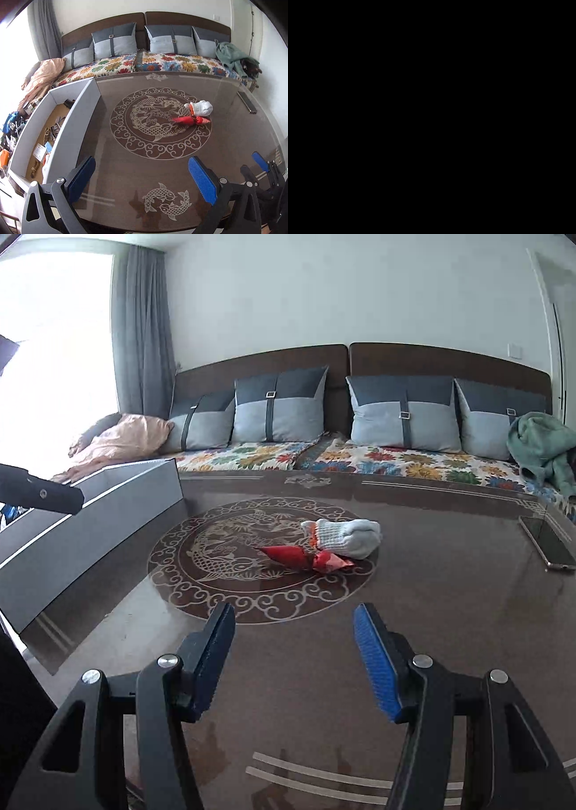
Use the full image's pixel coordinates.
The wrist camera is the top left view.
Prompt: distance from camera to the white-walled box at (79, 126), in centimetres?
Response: ~32.9 centimetres

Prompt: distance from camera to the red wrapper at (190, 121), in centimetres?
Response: ~32.4 centimetres

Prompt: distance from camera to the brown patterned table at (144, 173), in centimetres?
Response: ~26.5 centimetres

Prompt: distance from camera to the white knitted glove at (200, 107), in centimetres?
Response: ~33.0 centimetres

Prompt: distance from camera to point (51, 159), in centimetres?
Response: ~19.2 centimetres

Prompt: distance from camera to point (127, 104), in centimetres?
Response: ~43.6 centimetres

